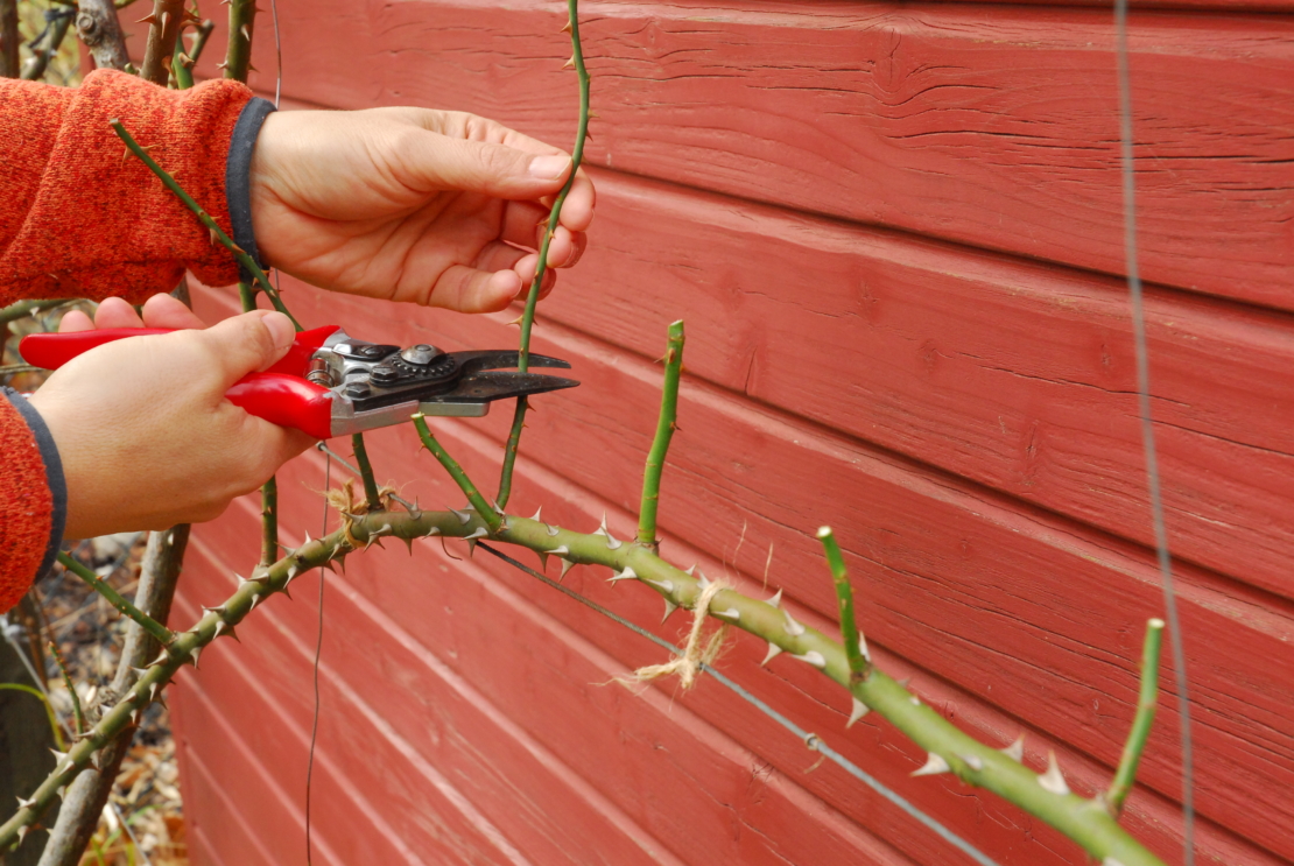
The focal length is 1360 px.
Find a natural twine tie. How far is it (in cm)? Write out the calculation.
Location: (693, 647)
Edges: (635, 682), (729, 586)
Size in pixels = √((729 − 635)² + (682 − 586)²) = 134 px
Real size ≈ 4.0 cm
Depth = focal length × real size ÷ size in pixels = 1360 × 4.0 ÷ 134 = 40.6 cm
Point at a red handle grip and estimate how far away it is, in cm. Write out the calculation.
Location: (248, 393)
Edges: (23, 338), (329, 395)
Size in pixels = √((329 − 23)² + (395 − 338)²) = 311 px
Real size ≈ 11.5 cm
Depth = focal length × real size ÷ size in pixels = 1360 × 11.5 ÷ 311 = 50.3 cm
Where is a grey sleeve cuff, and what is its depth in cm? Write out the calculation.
Location: (244, 177)
Edges: (239, 277), (253, 97)
Size in pixels = √((253 − 239)² + (277 − 97)²) = 181 px
Real size ≈ 7.6 cm
Depth = focal length × real size ÷ size in pixels = 1360 × 7.6 ÷ 181 = 57.1 cm
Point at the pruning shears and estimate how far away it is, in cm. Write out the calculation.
Location: (349, 379)
Edges: (22, 356), (577, 384)
Size in pixels = √((577 − 22)² + (384 − 356)²) = 556 px
Real size ≈ 20.7 cm
Depth = focal length × real size ÷ size in pixels = 1360 × 20.7 ÷ 556 = 50.6 cm
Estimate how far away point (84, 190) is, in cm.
55.0
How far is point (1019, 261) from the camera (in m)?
0.474
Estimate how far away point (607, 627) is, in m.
0.686
